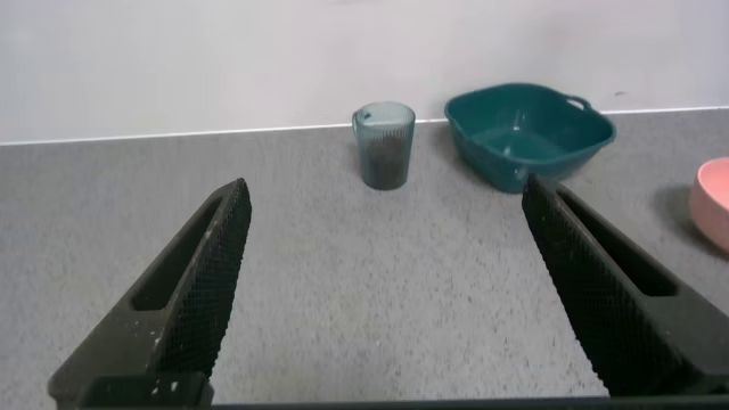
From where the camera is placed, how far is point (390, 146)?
20.44 inches

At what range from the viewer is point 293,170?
0.609 metres

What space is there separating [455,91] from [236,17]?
0.384 meters

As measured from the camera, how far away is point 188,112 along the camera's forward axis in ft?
2.182

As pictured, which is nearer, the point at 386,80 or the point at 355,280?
the point at 355,280

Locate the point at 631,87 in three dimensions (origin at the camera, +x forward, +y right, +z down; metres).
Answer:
(0.656, 0.494, -0.210)

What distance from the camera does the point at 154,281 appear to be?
0.271 ft

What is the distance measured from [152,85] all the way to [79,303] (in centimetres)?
36.6

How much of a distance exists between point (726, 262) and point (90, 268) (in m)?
0.858

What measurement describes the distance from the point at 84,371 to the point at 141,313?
0.013 m

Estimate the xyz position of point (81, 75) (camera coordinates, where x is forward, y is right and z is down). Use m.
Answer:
(0.612, -0.464, -0.215)

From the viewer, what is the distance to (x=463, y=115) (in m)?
0.607

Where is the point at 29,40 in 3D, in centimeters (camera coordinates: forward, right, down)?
(57.4, -51.6, -25.7)

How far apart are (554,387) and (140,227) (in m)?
0.588

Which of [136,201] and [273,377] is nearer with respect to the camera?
[273,377]

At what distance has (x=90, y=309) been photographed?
476mm

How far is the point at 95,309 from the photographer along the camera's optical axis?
1.561ft

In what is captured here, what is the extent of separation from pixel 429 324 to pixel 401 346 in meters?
0.045

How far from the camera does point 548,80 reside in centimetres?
64.7

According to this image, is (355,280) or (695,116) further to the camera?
(695,116)

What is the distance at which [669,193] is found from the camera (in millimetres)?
549
